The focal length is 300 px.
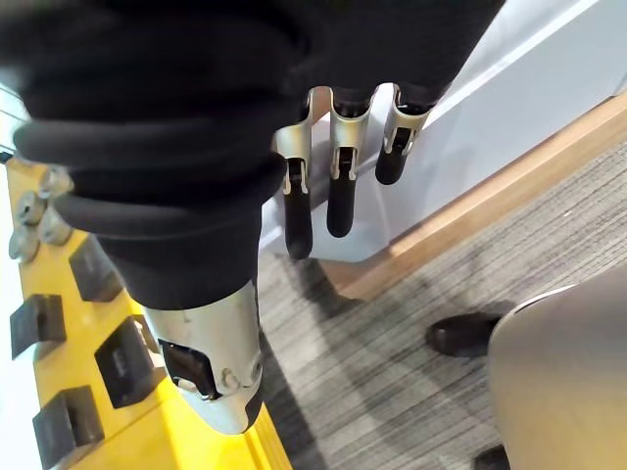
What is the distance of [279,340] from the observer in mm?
672

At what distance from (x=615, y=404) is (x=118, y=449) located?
65.3 cm

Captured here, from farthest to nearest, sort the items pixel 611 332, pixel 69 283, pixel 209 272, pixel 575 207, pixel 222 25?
pixel 69 283 > pixel 575 207 > pixel 611 332 > pixel 209 272 > pixel 222 25

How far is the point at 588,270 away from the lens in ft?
1.58

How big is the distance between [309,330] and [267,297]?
130 mm

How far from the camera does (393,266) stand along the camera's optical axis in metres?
0.48

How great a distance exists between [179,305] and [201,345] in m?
0.01

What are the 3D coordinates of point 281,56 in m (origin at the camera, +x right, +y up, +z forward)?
(-0.004, 0.031, 0.048)

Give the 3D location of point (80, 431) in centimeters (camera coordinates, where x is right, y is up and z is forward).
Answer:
(-38.3, -31.7, 49.6)

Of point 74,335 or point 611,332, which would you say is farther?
point 74,335

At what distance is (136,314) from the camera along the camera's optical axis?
1.660 ft

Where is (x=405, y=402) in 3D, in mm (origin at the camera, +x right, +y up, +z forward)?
(182, -291, 545)

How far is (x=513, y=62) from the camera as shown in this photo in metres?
0.18

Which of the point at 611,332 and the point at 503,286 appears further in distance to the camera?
the point at 503,286

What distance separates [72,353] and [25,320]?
11.8 centimetres

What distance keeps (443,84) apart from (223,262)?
6.8cm

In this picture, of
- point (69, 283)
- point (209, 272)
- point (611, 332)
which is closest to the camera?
point (209, 272)

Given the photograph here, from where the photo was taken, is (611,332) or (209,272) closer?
(209,272)

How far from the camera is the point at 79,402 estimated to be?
0.52 meters

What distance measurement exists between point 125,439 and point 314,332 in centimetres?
38.2

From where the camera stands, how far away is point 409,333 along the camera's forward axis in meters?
0.56

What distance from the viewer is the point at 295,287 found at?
0.68m

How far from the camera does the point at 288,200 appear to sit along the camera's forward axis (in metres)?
0.14
